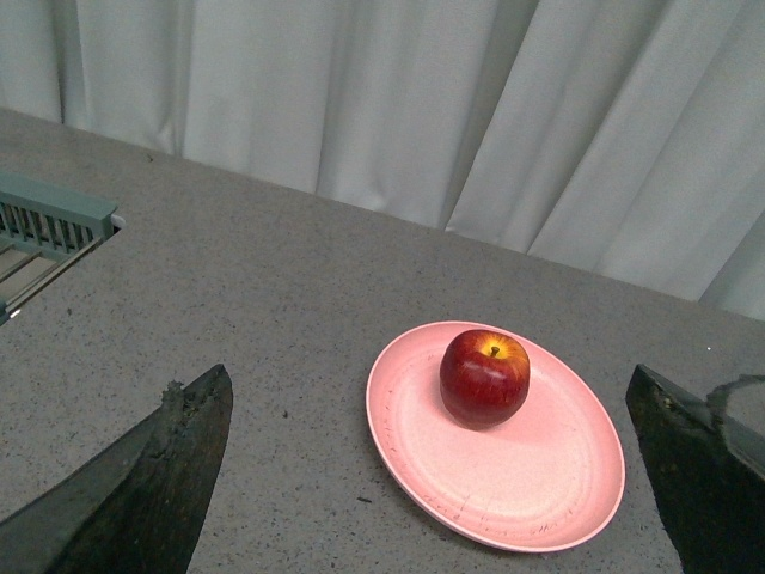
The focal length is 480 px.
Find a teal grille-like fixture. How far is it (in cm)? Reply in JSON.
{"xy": [48, 226], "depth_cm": 57.5}
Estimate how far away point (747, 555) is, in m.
0.071
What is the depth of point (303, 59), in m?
0.598
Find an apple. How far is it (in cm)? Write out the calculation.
Location: (484, 376)
Edges: (485, 329), (485, 428)
Size in pixels = 428 - 329 = 99 px
True size ≈ 8.3 cm
Depth = focal length * true size / size in pixels = 480 * 8.3 / 99 = 40.2 cm
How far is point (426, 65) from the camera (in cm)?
57.5
